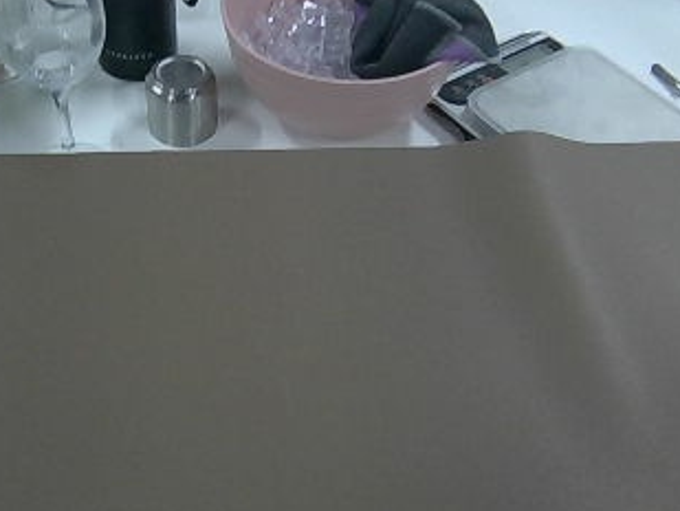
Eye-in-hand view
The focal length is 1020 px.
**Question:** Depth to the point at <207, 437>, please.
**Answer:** 52.2 cm

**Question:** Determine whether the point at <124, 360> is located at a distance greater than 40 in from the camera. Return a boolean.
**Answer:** false

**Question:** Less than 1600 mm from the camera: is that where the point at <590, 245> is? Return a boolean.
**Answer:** true

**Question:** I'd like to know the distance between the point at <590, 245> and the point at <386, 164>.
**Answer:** 13.8 cm

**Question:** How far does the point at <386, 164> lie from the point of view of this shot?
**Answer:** 66.8 cm

